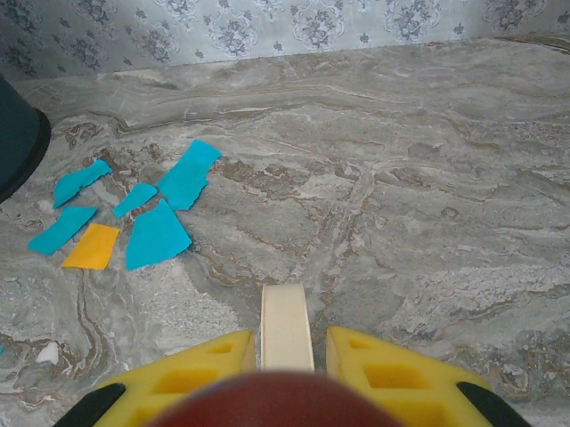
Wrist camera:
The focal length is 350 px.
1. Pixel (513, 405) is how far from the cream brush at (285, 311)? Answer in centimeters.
18.1
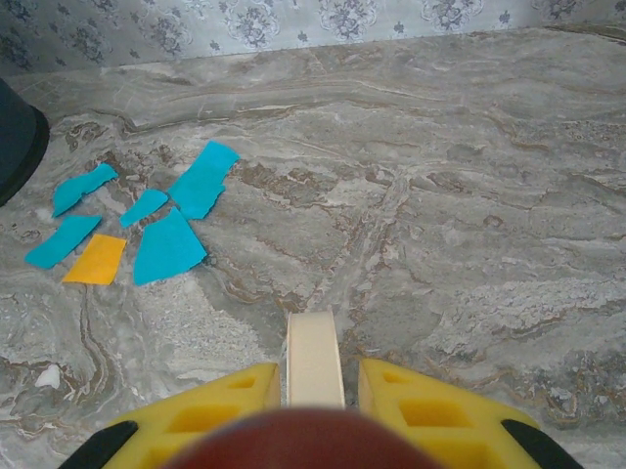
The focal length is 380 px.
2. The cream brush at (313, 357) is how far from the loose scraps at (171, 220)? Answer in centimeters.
25.3
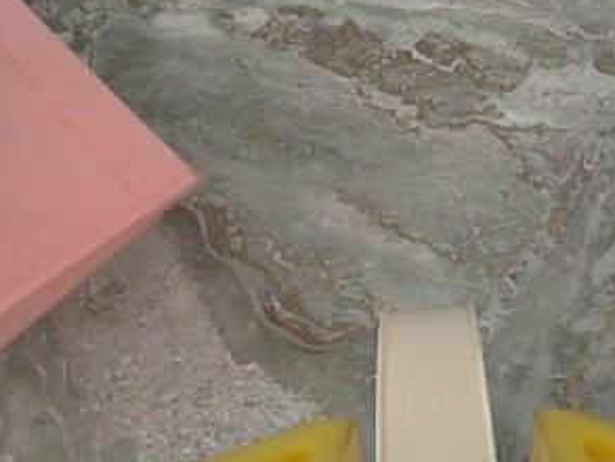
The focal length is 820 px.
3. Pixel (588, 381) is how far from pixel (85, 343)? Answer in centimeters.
17.9
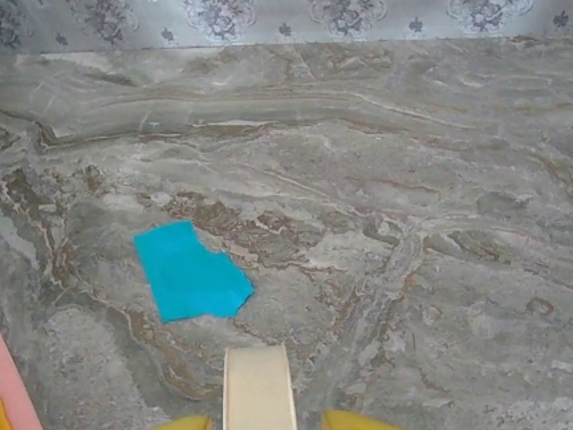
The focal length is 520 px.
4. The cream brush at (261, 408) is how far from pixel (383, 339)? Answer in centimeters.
15.9
